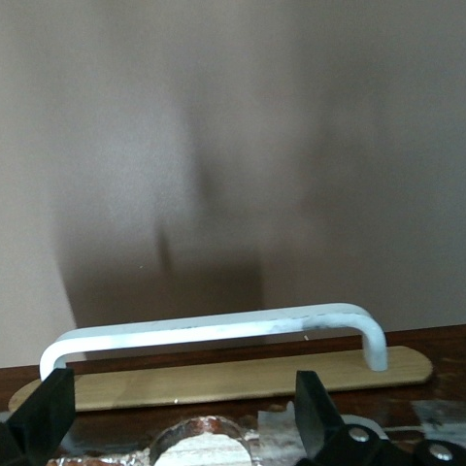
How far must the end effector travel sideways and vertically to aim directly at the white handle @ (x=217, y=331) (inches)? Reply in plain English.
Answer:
Along its own axes, the gripper should go toward the white handle @ (x=217, y=331) by 0.6 inches to the right and 0.7 inches up.
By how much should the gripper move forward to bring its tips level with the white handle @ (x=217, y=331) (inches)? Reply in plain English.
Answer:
Looking down the gripper's axis, the fingertips are behind the white handle @ (x=217, y=331) by 0.5 inches.
